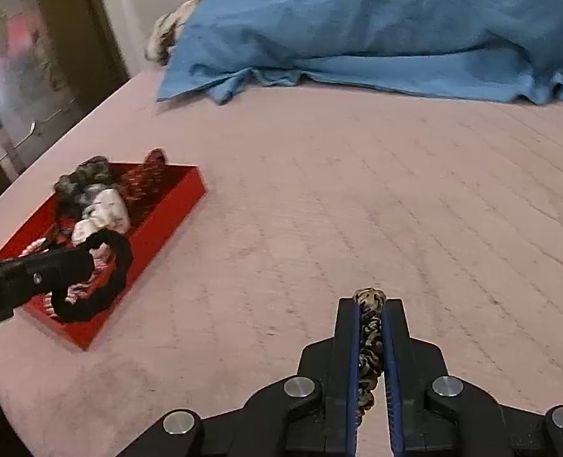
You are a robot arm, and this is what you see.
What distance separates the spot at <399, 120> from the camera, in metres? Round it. Somewhere near 0.47 m.
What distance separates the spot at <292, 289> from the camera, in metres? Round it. Somewhere near 0.32 m.
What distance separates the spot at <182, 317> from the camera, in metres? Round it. Somewhere near 0.32 m.
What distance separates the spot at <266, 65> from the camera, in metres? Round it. Somewhere near 0.68 m.
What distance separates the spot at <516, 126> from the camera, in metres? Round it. Somewhere near 0.40 m.
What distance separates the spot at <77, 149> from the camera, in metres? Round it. Somewhere near 0.72 m.
